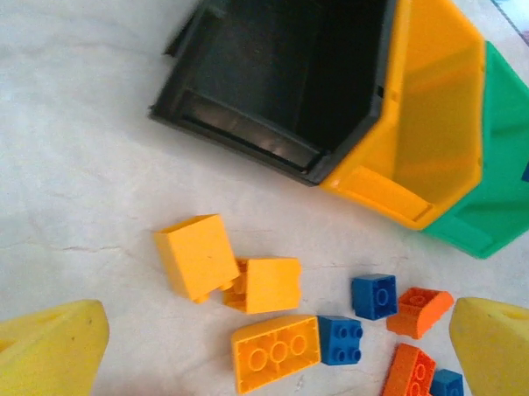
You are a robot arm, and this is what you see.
> If one person said the yellow lego at (271, 350) is left of the orange lego at (423, 306) and another said the orange lego at (423, 306) is left of the yellow lego at (271, 350), which claim would be right, the second claim or the first claim?
the first claim
> Suppose the orange lego at (423, 306) gets towed away from the blue lego at (342, 332). Which side of the orange lego at (423, 306) is at the front, right or left?
right
